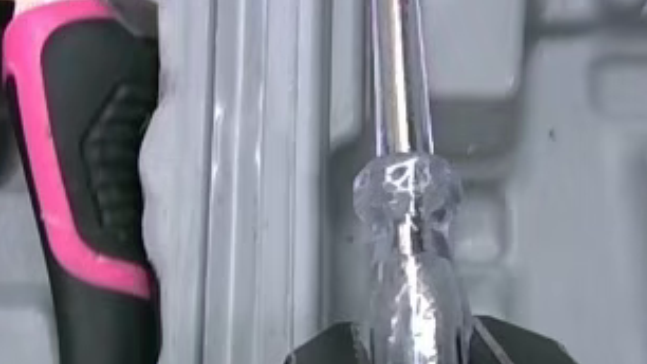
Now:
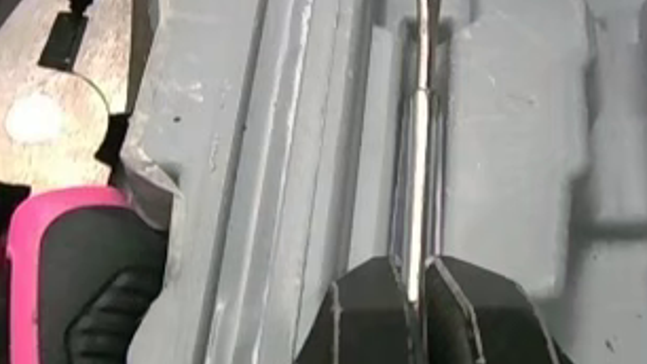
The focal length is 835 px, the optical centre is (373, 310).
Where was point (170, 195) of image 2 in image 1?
[154, 5]
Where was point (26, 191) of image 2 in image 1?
[11, 4]
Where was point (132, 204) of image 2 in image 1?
[113, 11]
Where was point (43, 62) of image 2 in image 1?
out of view
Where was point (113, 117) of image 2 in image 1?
out of view
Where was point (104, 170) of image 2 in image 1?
out of view
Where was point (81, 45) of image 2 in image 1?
out of view
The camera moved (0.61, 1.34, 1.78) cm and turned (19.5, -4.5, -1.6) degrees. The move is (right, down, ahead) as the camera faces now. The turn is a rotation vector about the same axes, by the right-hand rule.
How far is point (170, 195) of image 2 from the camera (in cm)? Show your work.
In image 1: (154, 5)
Lens distortion: small
Without the rotation = (154, 5) rotated by (-19.5, 4.5, 1.6) degrees = (239, 300)
Shift in y = 300 - 195 = 105 px
Pixels from centre = 300 - 310 = -10 px
Depth = (focal length * move down - pixels from centre * move ahead) / shift = (835 * 1.34 - (-10) * 1.78) / 105 = (1118.9 - (-17.8)) / 105 = 1136.7 / 105 = 10.8 cm
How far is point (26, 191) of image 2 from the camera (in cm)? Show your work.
In image 1: (11, 4)
Lens distortion: small
Without the rotation = (11, 4) rotated by (-19.5, 4.5, 1.6) degrees = (110, 297)
Shift in y = 297 - 191 = 106 px
Pixels from centre = 297 - 310 = -13 px
Depth = (focal length * move down - pixels from centre * move ahead) / shift = (835 * 1.34 - (-13) * 1.78) / 106 = (1118.9 - (-23.14)) / 106 = 1142.04 / 106 = 10.8 cm
